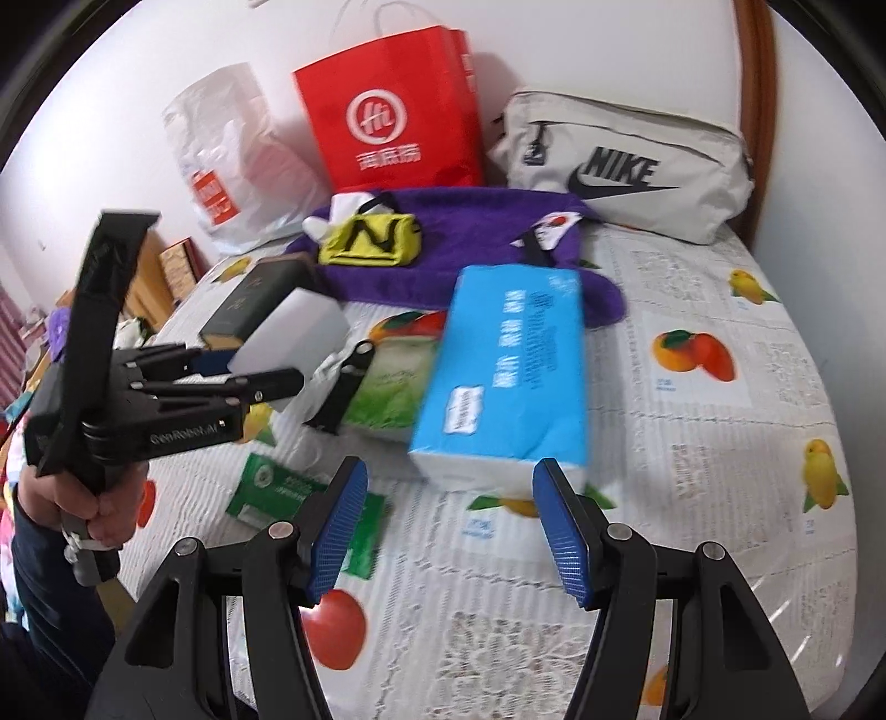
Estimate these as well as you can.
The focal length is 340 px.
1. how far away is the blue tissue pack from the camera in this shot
178 mm
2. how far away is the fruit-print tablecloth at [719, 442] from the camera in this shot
182 mm
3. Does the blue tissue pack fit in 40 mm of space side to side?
no
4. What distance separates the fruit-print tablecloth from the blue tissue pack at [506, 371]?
167 mm
